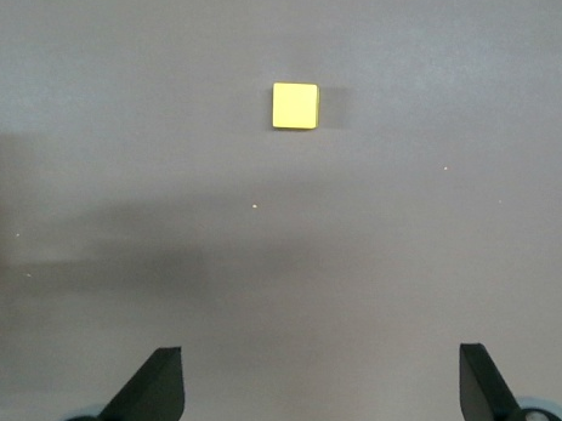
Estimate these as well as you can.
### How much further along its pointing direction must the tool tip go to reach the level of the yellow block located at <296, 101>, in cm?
37.8

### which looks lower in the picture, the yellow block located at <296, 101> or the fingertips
the fingertips

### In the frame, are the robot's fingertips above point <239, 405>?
yes

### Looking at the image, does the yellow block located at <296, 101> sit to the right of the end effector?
no

